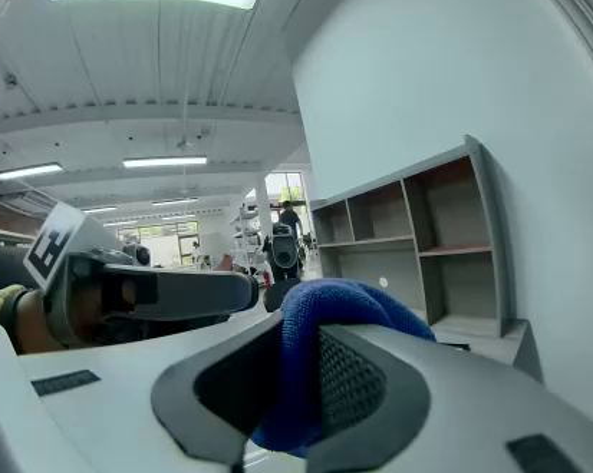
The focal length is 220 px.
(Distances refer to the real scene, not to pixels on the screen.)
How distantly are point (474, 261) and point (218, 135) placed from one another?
3393mm

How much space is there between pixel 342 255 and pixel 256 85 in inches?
85.31

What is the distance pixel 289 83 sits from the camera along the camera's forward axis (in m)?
2.181

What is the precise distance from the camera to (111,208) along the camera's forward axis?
390.1cm

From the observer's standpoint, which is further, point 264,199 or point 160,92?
point 264,199

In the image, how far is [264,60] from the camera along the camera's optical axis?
5.733 feet

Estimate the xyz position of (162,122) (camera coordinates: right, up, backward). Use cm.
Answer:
(-179.1, 145.2, -234.9)

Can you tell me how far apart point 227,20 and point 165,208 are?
4085mm

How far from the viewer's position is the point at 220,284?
5.21 inches

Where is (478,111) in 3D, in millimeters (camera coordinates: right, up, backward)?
(608, 391, -508)

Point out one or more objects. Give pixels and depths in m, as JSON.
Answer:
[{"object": "cloth", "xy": [320, 301], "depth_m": 0.103}]

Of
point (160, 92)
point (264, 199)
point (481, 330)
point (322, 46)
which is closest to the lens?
point (481, 330)

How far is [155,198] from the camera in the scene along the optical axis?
13.484 feet

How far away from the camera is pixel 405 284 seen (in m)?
0.925

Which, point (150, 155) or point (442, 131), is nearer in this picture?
point (442, 131)

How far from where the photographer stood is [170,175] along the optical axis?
11.600ft

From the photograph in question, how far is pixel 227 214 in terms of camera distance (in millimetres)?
4954

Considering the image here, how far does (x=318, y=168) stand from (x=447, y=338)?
1.131 meters
